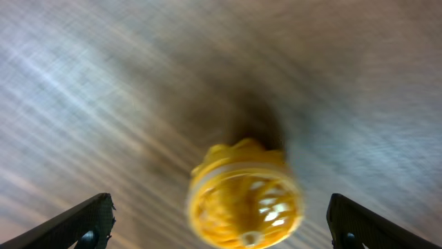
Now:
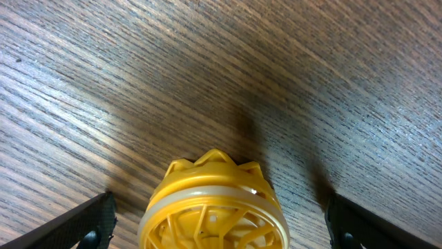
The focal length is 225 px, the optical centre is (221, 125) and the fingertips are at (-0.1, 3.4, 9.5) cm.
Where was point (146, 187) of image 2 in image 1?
[178, 160]
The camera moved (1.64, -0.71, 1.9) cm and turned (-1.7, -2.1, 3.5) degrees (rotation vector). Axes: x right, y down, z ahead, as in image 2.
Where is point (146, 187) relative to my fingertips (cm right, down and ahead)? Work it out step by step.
Match in image 1: (178, 160)
Lens distortion: small
Corrected for the turn = (178, 160) rotated by (1.7, 2.1, -3.5) degrees = (189, 155)
Disparity in x = 189 - 146 = 43 px
Pixels from centre = 189 - 221 = -32 px
Depth = (focal length × move right - pixels from centre × move ahead) / disparity = (225 × 1.64 - (-32) × 1.9) / 43 = (369 - (-60.8)) / 43 = 429.8 / 43 = 10.0 cm
Right of the camera = (x - centre x) × depth / focal length = (146 - 221) × 10.0 / 225 = -3.3 cm
Down from the camera = (y - centre y) × depth / focal length = (187 - 125) × 10.0 / 225 = 2.8 cm
From the fingertips = (right, down, depth) - fingertips = (-3.3, 2.8, 10.0) - (-0.1, 3.4, 9.5) = (-3.2, -0.6, 0.5) cm
Between the fingers? maybe
